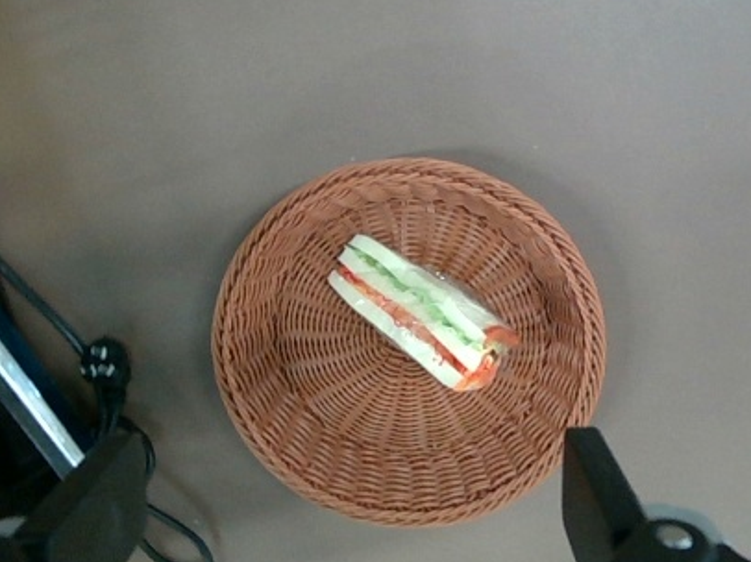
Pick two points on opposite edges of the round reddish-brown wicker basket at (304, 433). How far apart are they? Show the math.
Real size ≈ 28.6 cm
Opposite edges: (302, 492), (515, 189)
Apparent size = sqrt((515 - 302)^2 + (492 - 189)^2) = 370 px
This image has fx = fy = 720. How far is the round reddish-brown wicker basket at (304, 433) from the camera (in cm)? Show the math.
Depth = focal length * real size / apparent size = 720 * 28.6 / 370 = 55.7 cm
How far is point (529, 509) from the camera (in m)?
0.62
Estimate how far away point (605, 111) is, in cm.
55.0
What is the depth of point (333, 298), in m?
0.56
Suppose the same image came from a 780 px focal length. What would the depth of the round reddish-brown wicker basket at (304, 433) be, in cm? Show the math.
Depth = focal length * real size / apparent size = 780 * 28.6 / 370 = 60.3 cm
